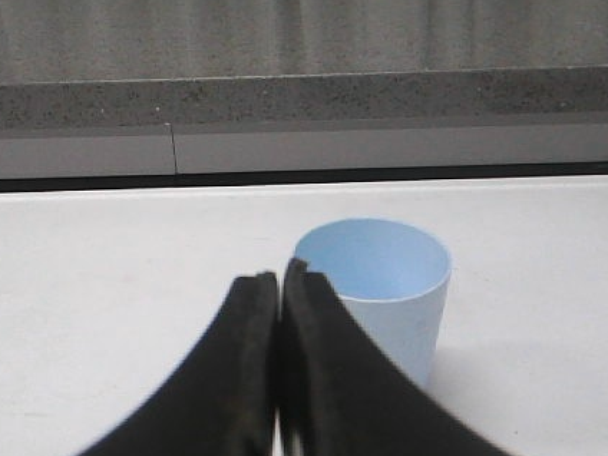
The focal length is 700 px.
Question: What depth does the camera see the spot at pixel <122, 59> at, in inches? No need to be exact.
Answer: 23 in

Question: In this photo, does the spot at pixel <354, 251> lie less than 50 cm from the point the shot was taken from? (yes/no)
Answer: yes

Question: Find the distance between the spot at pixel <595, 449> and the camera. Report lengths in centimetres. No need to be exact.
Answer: 35 cm

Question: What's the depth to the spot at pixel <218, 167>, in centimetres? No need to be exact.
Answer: 59 cm

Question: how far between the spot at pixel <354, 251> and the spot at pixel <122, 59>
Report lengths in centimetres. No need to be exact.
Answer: 33 cm

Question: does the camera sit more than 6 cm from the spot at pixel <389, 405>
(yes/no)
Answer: yes

